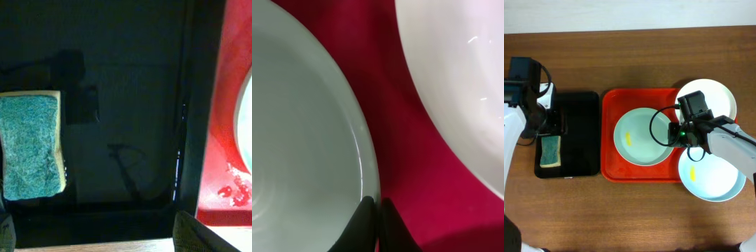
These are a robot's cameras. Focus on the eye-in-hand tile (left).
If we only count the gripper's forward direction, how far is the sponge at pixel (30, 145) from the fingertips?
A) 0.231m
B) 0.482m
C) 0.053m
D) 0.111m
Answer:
D) 0.111m
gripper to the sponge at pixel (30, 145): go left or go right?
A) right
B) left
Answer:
B) left
